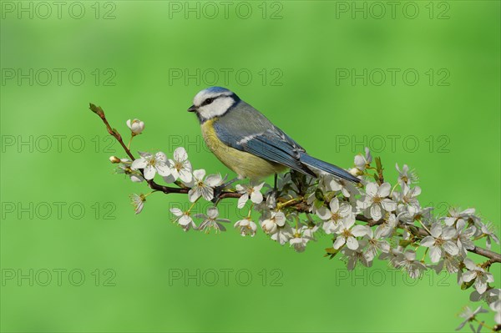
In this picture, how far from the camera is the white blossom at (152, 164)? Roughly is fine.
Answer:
Around 503 millimeters
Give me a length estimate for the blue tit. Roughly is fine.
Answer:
Around 124 millimeters
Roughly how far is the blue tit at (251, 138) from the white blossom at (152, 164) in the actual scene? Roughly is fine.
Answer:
Around 124 millimeters
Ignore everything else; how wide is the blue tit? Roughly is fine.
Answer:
Around 42 millimeters
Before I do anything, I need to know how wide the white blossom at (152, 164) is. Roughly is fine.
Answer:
Around 20 millimeters
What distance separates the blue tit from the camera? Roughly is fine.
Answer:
Around 614 millimeters
